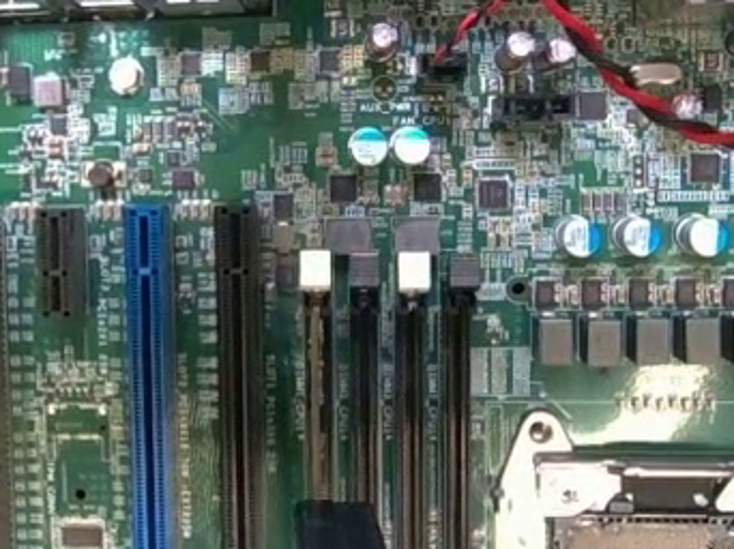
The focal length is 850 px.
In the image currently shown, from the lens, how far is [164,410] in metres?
0.19

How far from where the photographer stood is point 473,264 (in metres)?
0.18

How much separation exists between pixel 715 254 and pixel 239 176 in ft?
0.35

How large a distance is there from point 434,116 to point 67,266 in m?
0.09

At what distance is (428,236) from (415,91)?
0.109 feet

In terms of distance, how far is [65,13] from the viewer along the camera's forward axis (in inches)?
7.22

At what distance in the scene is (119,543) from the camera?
0.20 metres

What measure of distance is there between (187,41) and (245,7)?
0.052 ft

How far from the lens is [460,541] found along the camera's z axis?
7.93 inches

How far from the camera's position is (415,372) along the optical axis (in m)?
0.19

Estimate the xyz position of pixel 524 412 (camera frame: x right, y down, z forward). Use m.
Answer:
(0.035, 0.031, 0.200)

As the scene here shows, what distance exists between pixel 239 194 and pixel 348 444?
0.06 m

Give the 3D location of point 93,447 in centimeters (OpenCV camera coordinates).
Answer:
(-6.5, 4.1, 19.9)

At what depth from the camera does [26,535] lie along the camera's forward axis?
0.20 m

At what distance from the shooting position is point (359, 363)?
194mm

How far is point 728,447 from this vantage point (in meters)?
0.20

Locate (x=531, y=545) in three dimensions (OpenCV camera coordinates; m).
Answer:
(0.037, 0.062, 0.203)

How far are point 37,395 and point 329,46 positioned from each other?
108 millimetres
